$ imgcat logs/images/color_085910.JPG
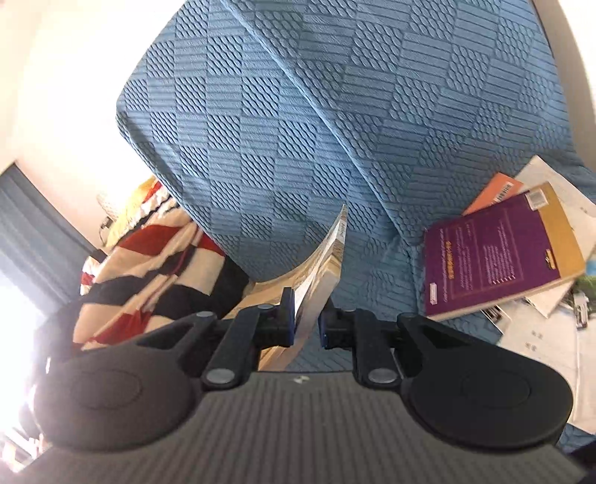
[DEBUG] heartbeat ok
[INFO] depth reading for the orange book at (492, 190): 32.2 cm
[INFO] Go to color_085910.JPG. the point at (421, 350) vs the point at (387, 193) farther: The point at (387, 193)
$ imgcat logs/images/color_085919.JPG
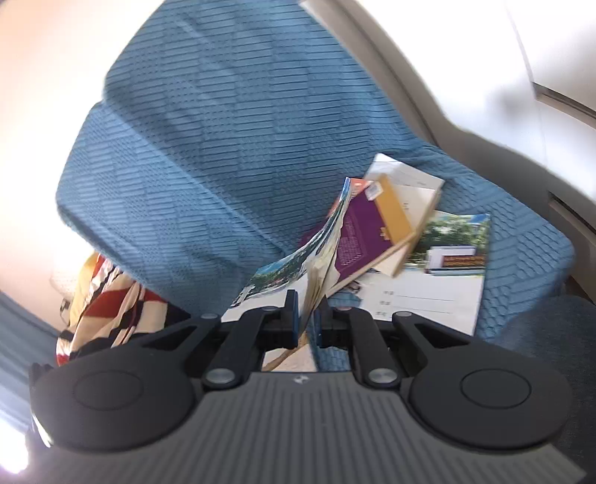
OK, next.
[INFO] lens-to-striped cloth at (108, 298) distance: 65.1 cm
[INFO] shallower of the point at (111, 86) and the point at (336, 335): The point at (336, 335)
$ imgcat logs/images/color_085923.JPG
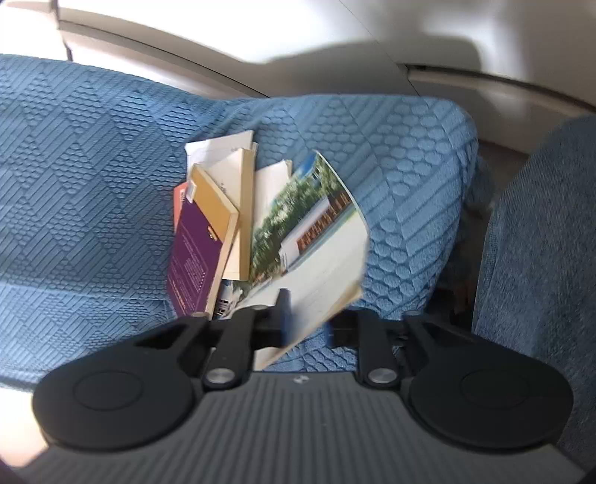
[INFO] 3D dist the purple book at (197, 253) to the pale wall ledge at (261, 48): 31.2 cm
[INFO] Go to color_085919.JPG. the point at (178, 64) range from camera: 34.0 cm
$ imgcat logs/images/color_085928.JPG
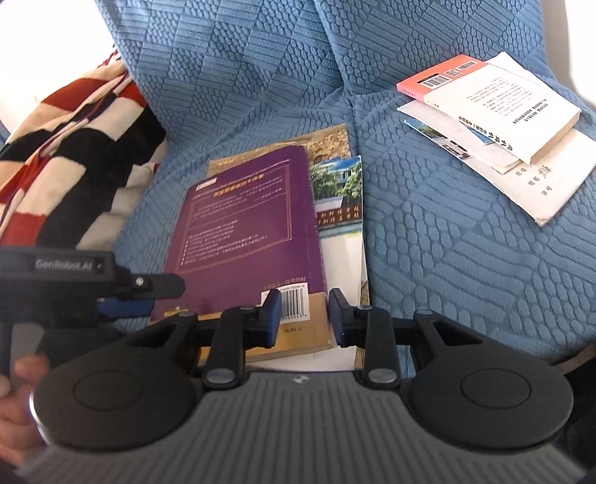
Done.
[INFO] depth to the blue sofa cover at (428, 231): 21.7 cm
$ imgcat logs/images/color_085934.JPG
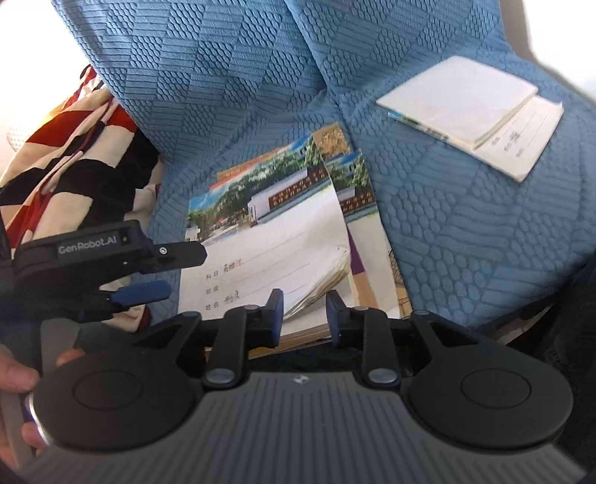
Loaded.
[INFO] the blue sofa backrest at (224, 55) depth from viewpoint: 34.4 cm
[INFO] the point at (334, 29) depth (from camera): 30.5 cm
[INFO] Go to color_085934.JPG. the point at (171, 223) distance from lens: 44.4 cm
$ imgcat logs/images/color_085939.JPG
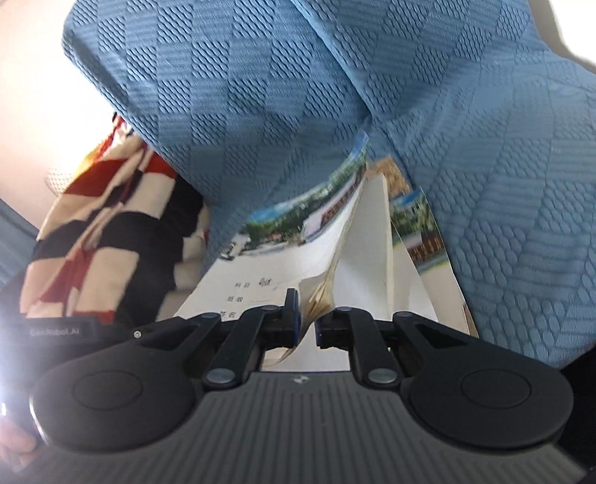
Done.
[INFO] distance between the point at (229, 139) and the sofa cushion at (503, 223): 39.4 cm
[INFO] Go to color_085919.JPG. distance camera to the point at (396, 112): 41.8 cm
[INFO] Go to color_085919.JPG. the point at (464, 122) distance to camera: 43.5 cm
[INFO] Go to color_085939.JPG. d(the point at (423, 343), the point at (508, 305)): 18.2 cm
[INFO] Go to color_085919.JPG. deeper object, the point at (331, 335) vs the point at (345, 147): The point at (345, 147)
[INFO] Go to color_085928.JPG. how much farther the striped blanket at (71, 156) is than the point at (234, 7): 6.2 cm
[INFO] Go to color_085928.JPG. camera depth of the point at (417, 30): 25.4 cm
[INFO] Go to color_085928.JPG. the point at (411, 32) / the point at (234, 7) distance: 23.2 cm
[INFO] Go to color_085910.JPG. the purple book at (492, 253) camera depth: 28.8 cm
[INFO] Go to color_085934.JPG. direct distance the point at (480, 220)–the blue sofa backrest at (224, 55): 40.6 cm
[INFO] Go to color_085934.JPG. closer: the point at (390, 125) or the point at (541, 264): The point at (541, 264)
